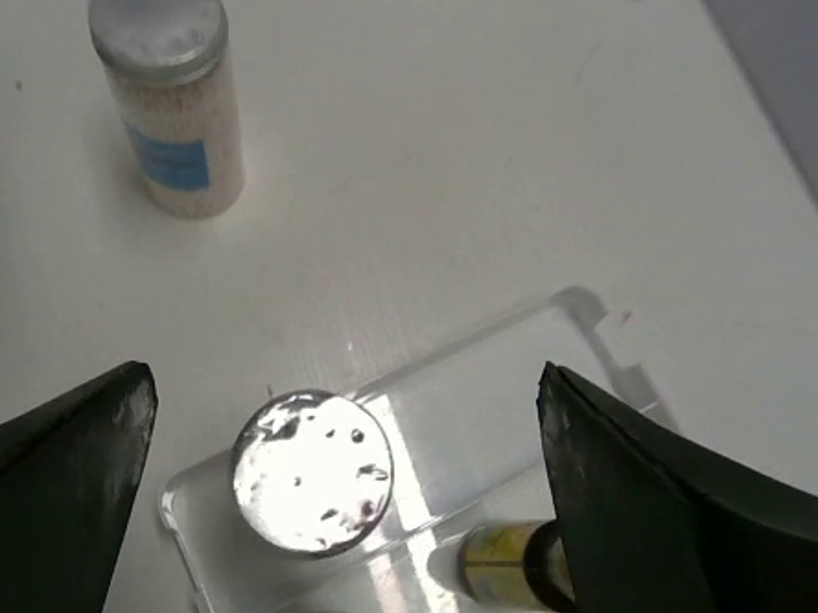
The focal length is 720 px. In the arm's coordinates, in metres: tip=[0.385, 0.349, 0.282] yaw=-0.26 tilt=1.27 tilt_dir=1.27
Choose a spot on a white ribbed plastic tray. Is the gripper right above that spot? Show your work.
White ribbed plastic tray: pixel (455, 411)
Where the gripper would land: (315, 467)
Offset right in the picture ≈ 0.086 m
Offset up in the picture ≈ 0.056 m
Picture right, in the arm's axes = (cos(yaw), sin(yaw)) = (cos(-0.26), sin(-0.26)) = (0.966, -0.257)
Picture up, in the arm's axes = (-sin(yaw), cos(yaw)) = (0.257, 0.966)
Move = offset right × picture right + offset up × picture up = 0.086 × (0.966, -0.257) + 0.056 × (0.257, 0.966) = (0.097, 0.032) m
Goal = tip + move = (0.385, 0.349) + (0.097, 0.032) = (0.482, 0.381) m
Length of the move = √(0.097² + 0.032²) = 0.102 m
Lined up (within 0.02 m)? 0.102 ≥ 0.02, so no
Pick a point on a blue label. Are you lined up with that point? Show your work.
Blue label: pixel (177, 166)
Where the gripper would land: (315, 467)
Offset right in the picture ≈ -0.074 m
Offset up in the picture ≈ 0.166 m
Picture right, in the arm's axes = (cos(yaw), sin(yaw)) = (cos(-0.26), sin(-0.26)) = (0.966, -0.257)
Picture up, in the arm's axes = (-sin(yaw), cos(yaw)) = (0.257, 0.966)
Move = offset right × picture right + offset up × picture up = -0.074 × (0.966, -0.257) + 0.166 × (0.257, 0.966) = (-0.029, 0.179) m
Goal = tip + move = (0.385, 0.349) + (-0.029, 0.179) = (0.356, 0.528) m
Length of the move = √((-0.029)² + 0.179²) = 0.181 m
Lined up (within 0.02 m)? 0.181 ≥ 0.02, so no
